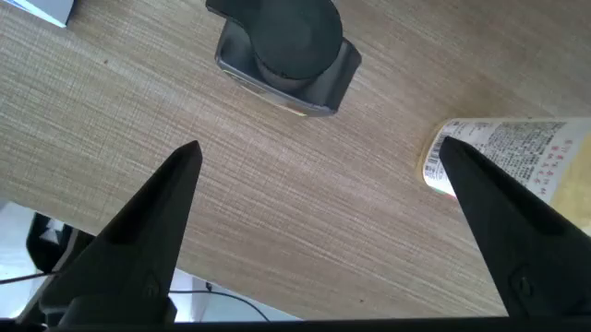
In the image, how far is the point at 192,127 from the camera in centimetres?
23.0

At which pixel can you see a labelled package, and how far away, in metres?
[517,158], 0.149 metres

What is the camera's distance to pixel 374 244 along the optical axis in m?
0.26

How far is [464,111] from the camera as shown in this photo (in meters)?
0.25

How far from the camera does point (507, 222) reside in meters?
0.08

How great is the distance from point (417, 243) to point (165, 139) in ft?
0.74

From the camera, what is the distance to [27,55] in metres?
0.21

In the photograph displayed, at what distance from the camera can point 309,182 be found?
0.24 metres

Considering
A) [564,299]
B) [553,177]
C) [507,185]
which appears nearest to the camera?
[564,299]

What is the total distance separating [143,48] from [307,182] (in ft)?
0.52

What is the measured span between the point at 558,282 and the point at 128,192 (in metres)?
0.25

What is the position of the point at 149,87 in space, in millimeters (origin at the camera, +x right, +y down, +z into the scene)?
(-108, -57, 224)

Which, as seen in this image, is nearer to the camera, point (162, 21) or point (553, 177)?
point (553, 177)

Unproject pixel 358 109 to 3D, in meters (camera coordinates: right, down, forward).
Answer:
(0.051, -0.044, 0.241)

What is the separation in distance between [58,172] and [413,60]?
287 mm

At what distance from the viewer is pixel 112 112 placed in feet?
0.73

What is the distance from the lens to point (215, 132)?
23.2 cm

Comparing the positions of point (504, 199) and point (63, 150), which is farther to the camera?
point (63, 150)
